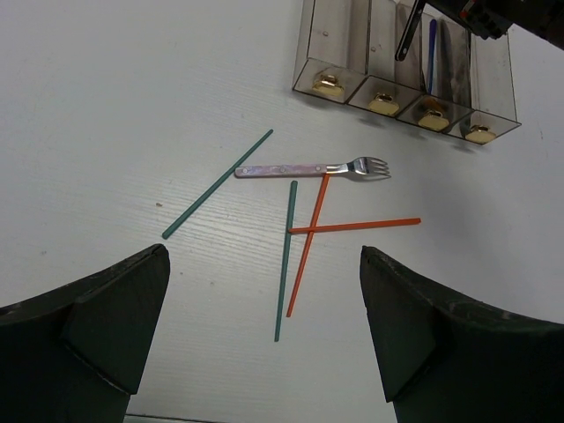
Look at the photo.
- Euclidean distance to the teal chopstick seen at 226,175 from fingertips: 27.3 centimeters
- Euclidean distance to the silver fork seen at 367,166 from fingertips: 34.5 centimeters
